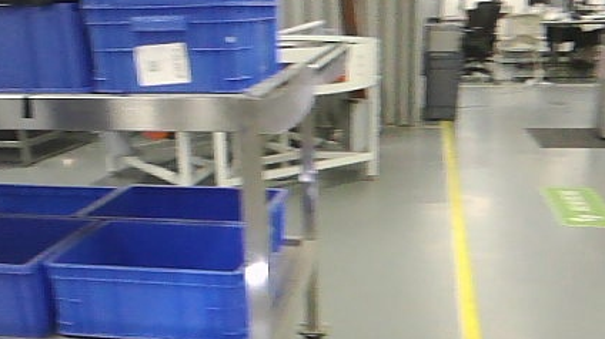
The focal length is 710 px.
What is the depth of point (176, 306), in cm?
141.7
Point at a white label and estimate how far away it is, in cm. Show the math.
Pixel: (163, 63)
Endpoints: (135, 66), (189, 62)
Size in the image = sqrt((189 - 135)^2 + (66 - 62)^2) = 54 px
Physical size ≈ 10.9 cm
Distance from the camera = focal length * physical size / size in the image = 710 * 10.9 / 54 = 143.3 cm
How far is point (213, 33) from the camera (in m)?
1.336
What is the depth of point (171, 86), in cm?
138.5
